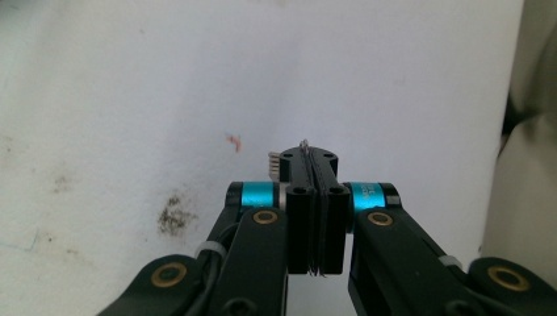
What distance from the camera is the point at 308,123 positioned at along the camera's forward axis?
167 mm

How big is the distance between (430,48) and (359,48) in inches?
1.65

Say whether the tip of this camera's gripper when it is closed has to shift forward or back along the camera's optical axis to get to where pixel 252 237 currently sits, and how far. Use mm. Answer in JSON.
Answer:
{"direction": "back", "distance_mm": 47}

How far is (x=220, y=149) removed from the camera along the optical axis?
6.60 inches

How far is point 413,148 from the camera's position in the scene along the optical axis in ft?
0.532

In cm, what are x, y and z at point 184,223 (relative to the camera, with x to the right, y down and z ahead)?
(-5.4, 3.7, 16.4)

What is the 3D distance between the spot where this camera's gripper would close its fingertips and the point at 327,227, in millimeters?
33

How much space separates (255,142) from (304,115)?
0.033 meters

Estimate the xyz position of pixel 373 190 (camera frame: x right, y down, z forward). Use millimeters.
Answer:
(29, 10, 86)

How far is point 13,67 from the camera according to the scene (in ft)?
0.591

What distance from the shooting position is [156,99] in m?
0.173

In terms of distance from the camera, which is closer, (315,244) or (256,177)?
(315,244)

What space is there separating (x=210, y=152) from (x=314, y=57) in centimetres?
8.4

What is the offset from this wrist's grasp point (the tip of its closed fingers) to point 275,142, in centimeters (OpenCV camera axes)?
(-1.2, -1.6, 5.3)

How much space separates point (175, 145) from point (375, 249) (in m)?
0.137

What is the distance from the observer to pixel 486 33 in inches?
6.62

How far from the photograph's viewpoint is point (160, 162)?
0.168m

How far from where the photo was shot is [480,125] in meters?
0.162

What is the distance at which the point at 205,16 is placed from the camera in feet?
0.584

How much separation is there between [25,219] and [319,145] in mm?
180

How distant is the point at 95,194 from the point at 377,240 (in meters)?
0.167

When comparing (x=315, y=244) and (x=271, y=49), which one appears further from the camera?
(x=271, y=49)

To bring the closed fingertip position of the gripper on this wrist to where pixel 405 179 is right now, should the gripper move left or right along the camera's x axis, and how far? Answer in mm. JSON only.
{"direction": "right", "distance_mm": 62}

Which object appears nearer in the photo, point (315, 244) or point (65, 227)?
point (315, 244)

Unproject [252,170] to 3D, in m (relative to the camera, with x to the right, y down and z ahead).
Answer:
(-0.015, 0.007, 0.165)
